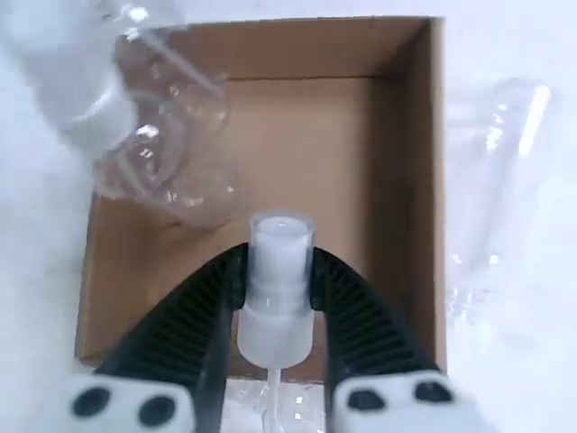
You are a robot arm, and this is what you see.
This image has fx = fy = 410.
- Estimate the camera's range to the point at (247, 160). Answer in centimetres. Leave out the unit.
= 25.1
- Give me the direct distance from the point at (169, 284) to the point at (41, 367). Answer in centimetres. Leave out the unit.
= 8.3
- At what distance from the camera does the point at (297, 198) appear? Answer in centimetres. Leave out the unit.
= 24.5
